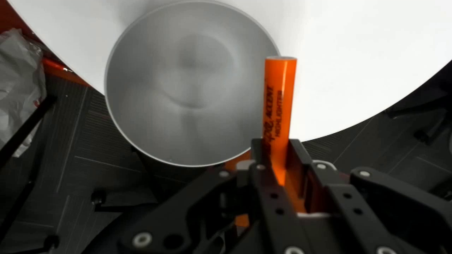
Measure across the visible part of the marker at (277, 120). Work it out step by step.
True size ≈ 1.5 cm
Opposite edges: (263, 119), (289, 121)
Apparent size = √((289 - 263)² + (121 - 119)²) = 26 px
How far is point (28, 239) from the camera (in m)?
1.439
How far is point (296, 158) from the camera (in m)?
0.146
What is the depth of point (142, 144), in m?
0.257
